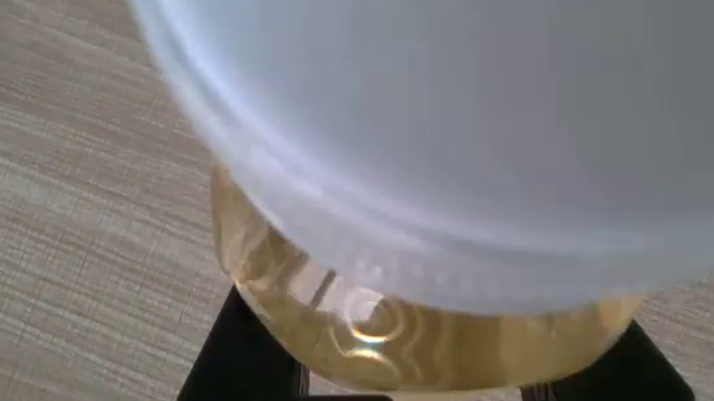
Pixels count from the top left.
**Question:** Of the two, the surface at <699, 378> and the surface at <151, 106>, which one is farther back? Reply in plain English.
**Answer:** In terms of distance to the camera, between the surface at <699, 378> and the surface at <151, 106> the larger belongs to the surface at <151, 106>.

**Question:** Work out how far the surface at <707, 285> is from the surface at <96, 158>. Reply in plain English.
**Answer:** The distance from the surface at <707, 285> to the surface at <96, 158> is 11 inches.

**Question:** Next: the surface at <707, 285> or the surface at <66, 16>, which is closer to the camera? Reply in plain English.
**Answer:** From the camera's viewpoint, the closer of the surface at <707, 285> and the surface at <66, 16> is the surface at <707, 285>.

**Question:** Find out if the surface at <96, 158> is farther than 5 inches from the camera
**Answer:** Yes.

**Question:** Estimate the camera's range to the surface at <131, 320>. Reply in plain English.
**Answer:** The surface at <131, 320> has a depth from the camera of 8 inches.

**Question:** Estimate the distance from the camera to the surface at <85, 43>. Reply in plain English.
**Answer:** The range from the camera to the surface at <85, 43> is 9 inches.

